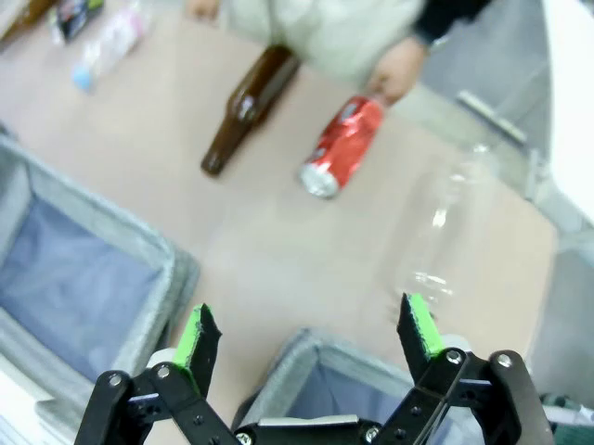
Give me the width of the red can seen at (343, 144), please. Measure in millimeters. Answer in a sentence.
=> The estimated width of the red can seen at (343, 144) is 55 mm.
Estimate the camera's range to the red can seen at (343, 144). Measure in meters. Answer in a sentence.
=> Along the camera's viewing axis, the red can seen at (343, 144) is 0.38 m out.
